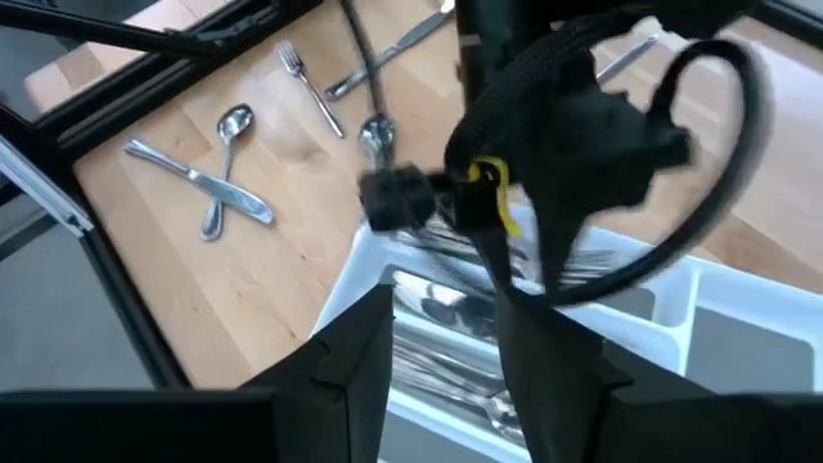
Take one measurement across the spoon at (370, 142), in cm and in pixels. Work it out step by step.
True size ≈ 3.8 cm
Edge pixels: (359, 142), (392, 142)
Size in the image = 392 − 359 = 33 px
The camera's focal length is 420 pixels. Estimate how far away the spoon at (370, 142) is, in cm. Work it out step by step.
Distance from the camera = focal length × true size ÷ size in the image = 420 × 3.8 ÷ 33 = 48.4 cm
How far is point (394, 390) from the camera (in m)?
0.337
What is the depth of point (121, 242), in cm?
45.2
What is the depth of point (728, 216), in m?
0.383
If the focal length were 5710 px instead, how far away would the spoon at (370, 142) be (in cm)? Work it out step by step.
Distance from the camera = focal length × true size ÷ size in the image = 5710 × 3.8 ÷ 33 = 657.5 cm
